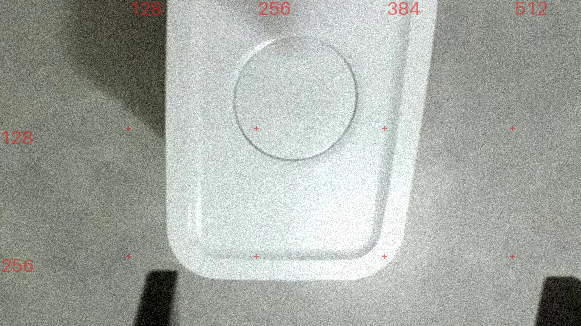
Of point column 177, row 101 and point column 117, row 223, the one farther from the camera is point column 117, row 223.
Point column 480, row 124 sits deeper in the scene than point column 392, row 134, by 182 mm.
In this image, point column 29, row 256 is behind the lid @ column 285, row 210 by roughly 157 mm.
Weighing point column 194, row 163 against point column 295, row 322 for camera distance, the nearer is point column 194, row 163.
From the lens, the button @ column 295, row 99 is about 275 mm away.
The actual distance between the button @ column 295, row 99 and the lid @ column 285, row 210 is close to 47 mm.
